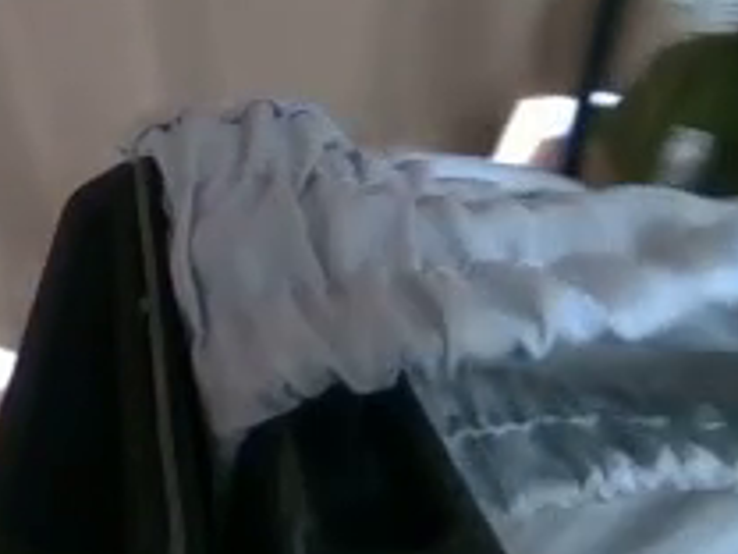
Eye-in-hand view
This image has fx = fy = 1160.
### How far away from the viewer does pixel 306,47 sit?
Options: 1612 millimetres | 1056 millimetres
1056 millimetres

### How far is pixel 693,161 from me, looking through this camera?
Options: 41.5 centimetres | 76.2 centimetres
76.2 centimetres

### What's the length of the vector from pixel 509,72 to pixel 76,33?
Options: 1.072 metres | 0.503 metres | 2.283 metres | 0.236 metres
0.503 metres

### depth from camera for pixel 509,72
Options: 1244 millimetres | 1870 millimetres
1244 millimetres

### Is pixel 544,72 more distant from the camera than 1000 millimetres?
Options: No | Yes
Yes

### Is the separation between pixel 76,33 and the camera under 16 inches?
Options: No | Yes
No

